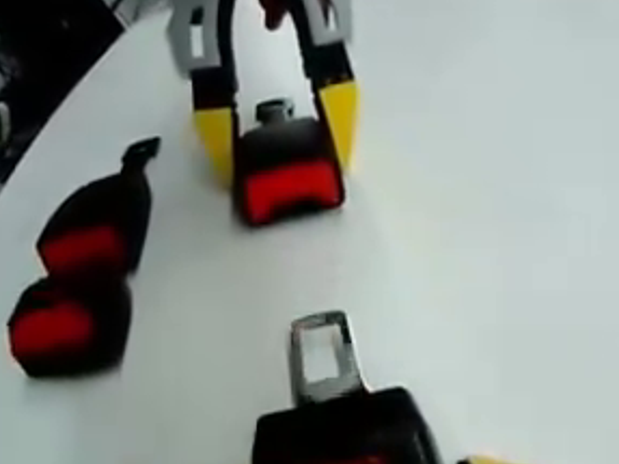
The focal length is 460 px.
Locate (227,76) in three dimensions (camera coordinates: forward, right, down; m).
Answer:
(0.224, -0.043, -0.080)

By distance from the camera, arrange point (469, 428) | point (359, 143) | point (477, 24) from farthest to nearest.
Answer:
1. point (477, 24)
2. point (359, 143)
3. point (469, 428)

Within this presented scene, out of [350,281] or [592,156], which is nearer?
[350,281]

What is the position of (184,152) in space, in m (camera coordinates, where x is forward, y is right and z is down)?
(0.305, -0.087, -0.056)

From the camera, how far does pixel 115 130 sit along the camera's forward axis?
1.219 ft

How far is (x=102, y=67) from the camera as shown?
59.3 cm

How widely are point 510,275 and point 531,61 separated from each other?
287mm

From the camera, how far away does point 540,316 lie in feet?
0.51

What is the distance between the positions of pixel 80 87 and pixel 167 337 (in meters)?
0.50

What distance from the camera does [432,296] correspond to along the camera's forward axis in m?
0.17

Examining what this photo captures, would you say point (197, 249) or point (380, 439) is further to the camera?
point (197, 249)

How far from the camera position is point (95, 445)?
141mm

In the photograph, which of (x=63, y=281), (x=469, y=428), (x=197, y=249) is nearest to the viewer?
(x=469, y=428)

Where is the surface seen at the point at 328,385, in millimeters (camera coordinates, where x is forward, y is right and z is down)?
(134, 6, 47)

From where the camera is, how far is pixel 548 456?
0.11 meters

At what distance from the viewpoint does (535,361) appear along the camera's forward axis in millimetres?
140

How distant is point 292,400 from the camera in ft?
0.46

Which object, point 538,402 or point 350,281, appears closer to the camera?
point 538,402

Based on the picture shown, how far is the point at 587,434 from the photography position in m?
0.11

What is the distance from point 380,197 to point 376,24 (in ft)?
1.19

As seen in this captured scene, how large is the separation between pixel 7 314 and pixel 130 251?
0.284ft

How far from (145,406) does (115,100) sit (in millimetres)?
385

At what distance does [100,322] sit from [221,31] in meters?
0.15
